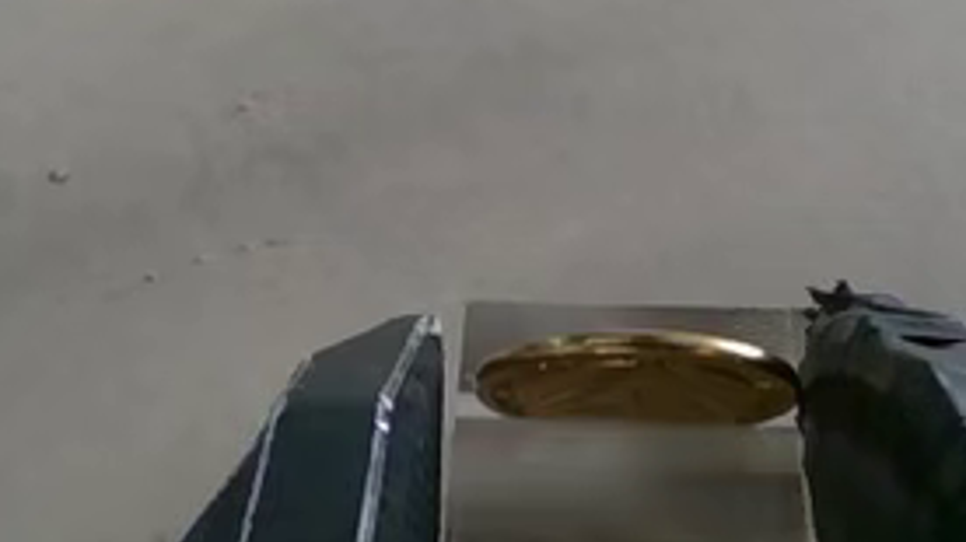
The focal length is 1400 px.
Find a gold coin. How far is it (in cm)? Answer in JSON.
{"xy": [631, 372], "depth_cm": 10.2}
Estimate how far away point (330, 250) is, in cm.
14.6
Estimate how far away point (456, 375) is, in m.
0.111
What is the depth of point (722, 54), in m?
0.172
